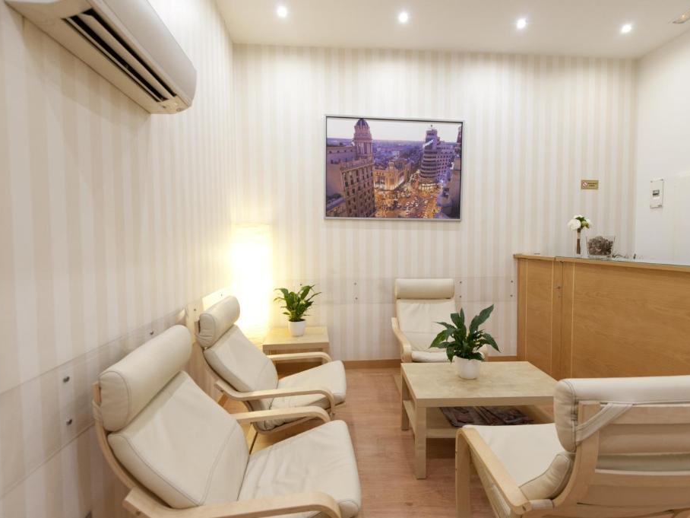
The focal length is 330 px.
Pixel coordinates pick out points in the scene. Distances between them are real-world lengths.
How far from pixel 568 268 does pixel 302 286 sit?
2627 millimetres

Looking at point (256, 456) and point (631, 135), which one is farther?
point (631, 135)

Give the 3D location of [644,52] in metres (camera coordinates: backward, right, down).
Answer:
(-3.58, 3.36, -2.31)

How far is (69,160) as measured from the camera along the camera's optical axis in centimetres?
120

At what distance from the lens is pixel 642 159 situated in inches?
145

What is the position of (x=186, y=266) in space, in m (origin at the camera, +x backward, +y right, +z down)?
(-2.22, -1.03, 0.05)

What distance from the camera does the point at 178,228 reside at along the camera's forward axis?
6.99ft

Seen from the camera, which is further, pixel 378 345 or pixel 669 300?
pixel 378 345

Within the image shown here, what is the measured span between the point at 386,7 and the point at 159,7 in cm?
196

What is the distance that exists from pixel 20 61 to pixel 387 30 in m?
3.12

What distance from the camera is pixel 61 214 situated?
3.80 ft

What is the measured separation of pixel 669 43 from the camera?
3351mm

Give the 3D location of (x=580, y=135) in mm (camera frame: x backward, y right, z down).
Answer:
(-3735, 2735, -1438)

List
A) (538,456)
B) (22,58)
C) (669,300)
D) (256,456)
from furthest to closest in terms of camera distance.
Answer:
(669,300)
(256,456)
(538,456)
(22,58)

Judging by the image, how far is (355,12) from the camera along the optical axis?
9.87 ft

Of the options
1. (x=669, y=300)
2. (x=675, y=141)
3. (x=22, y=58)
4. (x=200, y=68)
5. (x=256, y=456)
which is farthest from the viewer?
(x=675, y=141)

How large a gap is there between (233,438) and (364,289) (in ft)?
7.56

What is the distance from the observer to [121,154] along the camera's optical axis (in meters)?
1.51

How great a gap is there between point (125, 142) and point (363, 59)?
2890 mm

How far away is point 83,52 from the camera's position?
1189 millimetres

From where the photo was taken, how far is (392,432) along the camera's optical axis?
2.44 metres

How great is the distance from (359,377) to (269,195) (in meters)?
2.16

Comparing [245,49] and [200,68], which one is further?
[245,49]
